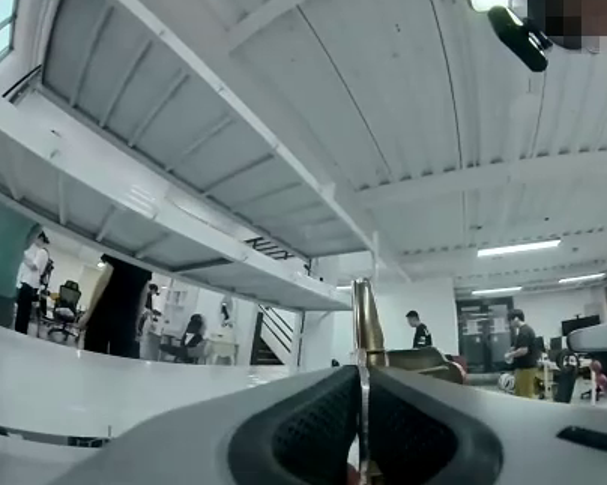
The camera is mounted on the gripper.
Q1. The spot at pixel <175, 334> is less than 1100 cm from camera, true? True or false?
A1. True.

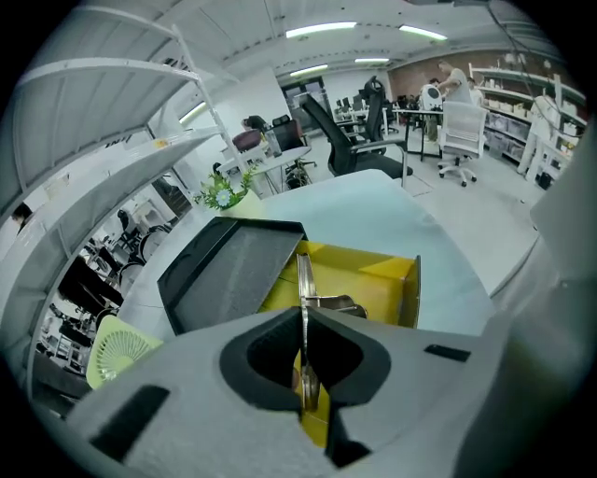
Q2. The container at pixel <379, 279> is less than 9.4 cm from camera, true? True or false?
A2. False.

